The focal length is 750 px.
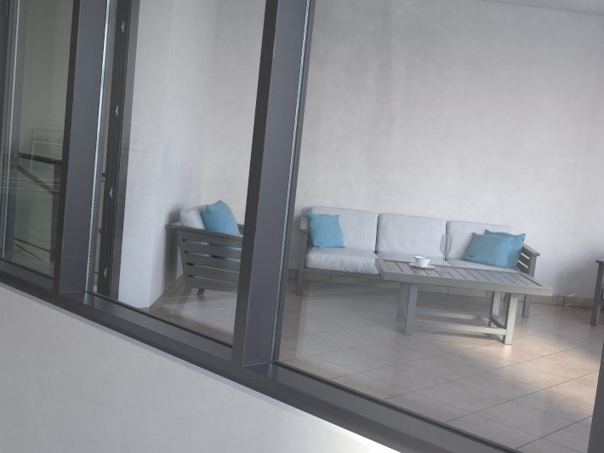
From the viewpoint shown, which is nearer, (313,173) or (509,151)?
(509,151)

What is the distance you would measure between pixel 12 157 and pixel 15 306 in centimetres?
85

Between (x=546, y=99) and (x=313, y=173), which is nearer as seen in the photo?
(x=546, y=99)

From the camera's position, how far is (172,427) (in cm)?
269

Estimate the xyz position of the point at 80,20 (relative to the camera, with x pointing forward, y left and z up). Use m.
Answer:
(3.25, 0.93, 0.87)

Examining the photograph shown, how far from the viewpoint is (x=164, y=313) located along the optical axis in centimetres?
301

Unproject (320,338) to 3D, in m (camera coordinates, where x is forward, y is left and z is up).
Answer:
(2.42, -0.06, -0.36)

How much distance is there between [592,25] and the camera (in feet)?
5.88

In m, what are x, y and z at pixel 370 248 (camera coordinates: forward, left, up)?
(2.27, -0.21, -0.07)

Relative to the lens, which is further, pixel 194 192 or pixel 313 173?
pixel 194 192

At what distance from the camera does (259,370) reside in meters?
2.47

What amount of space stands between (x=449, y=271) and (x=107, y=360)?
154cm

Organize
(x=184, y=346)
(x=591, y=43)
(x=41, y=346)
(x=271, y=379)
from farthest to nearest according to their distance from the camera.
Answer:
(x=41, y=346), (x=184, y=346), (x=271, y=379), (x=591, y=43)

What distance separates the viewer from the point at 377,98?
226cm

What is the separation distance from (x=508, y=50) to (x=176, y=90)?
145 cm

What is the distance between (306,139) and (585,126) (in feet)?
3.11

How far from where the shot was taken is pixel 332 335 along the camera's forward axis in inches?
93.7

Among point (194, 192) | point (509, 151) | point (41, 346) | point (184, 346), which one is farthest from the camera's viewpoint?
point (41, 346)

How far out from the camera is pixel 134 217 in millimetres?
3169

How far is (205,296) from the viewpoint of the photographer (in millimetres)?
2832

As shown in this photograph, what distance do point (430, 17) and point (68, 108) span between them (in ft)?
5.92

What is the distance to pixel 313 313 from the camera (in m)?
2.44

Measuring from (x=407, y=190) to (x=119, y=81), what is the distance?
161cm
